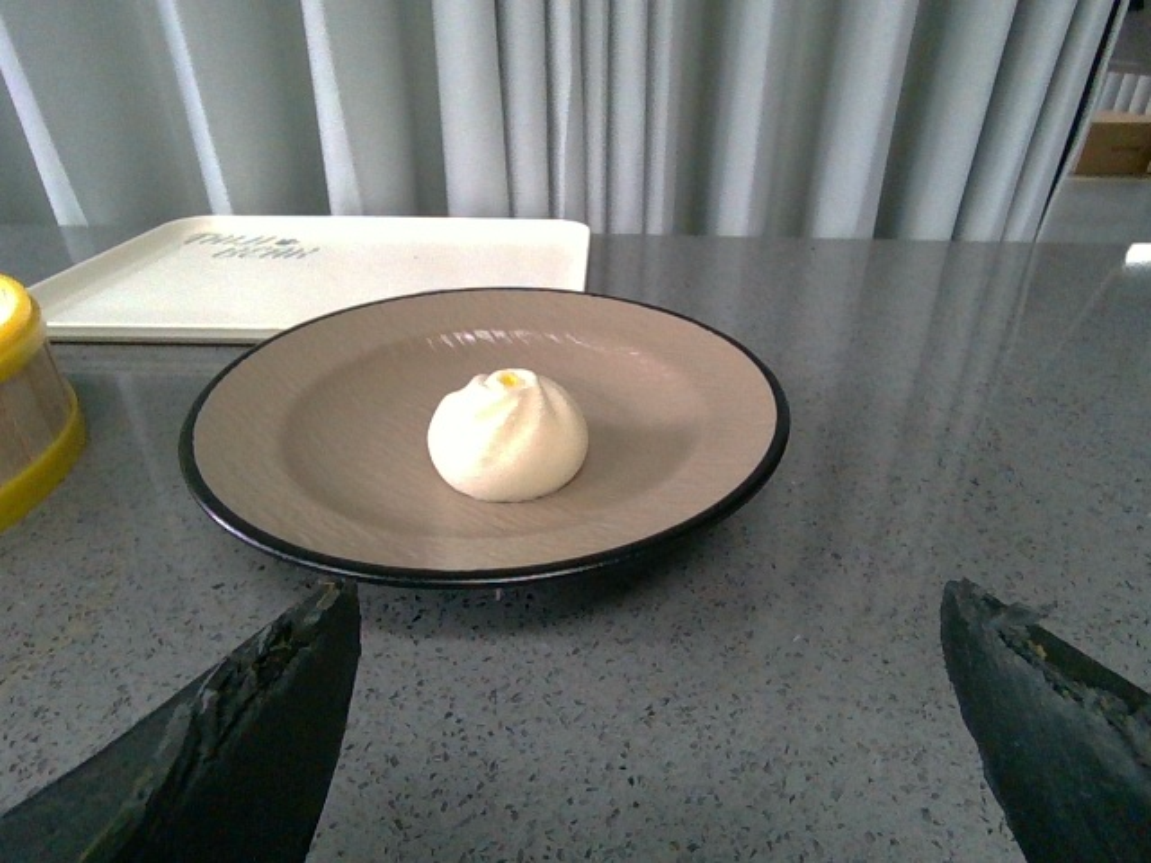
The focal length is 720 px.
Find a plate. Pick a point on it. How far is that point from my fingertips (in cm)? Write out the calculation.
Where the fingertips would meet: pixel (632, 601), depth ≈ 10.0 cm
Plate: pixel (306, 459), depth ≈ 27.4 cm
Ahead = object depth - fingertip depth = 27.4 - 10.0 = 17.4 cm
Right of the fingertips ≈ -11.1 cm
Down from the fingertips ≈ -1.5 cm
Total distance = sqrt(ahead^2 + right^2 + down^2) = sqrt(17.4^2 + (-11.1)^2 + (-1.5)^2) = 20.7 cm
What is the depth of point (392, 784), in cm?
18.7
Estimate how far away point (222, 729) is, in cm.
6.9
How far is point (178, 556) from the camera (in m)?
0.268
